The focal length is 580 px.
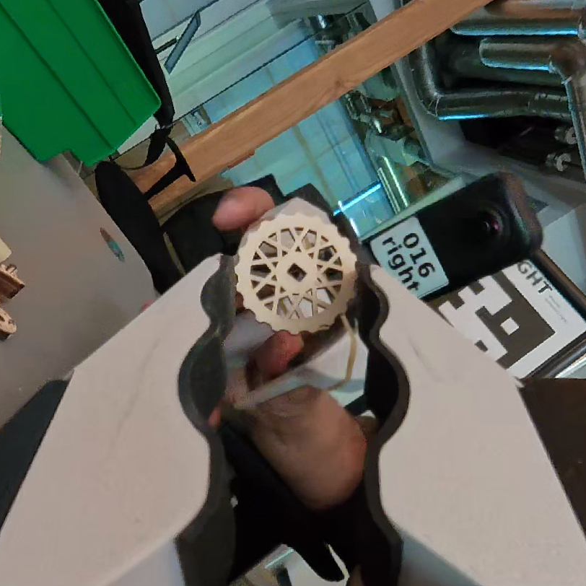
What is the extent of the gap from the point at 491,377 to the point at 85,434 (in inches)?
2.51

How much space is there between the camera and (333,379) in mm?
178

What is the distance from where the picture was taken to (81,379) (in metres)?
0.095

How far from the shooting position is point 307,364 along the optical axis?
0.570ft

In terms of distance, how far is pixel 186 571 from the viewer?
6.7 centimetres

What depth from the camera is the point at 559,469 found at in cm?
7.7

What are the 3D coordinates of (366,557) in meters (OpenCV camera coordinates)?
(0.045, 0.165, 0.348)

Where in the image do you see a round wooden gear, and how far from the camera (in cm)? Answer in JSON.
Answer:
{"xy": [292, 275], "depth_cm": 15.5}

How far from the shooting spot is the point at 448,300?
2.866 feet

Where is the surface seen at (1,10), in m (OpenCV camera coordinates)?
(-0.177, -0.170, 0.369)

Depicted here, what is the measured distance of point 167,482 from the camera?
0.076m

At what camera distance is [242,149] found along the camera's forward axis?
9.266 feet
